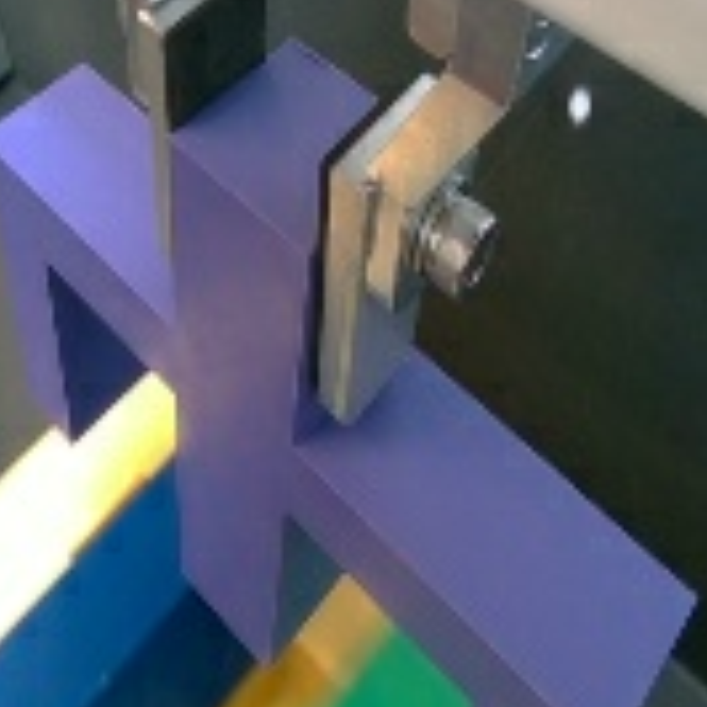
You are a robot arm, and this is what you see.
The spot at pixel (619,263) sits 11.1 in from the camera.
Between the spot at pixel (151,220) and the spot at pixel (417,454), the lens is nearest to the spot at pixel (417,454).
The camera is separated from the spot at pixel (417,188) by 4.4 in.
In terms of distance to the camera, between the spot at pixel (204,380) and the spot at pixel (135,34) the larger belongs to the spot at pixel (204,380).
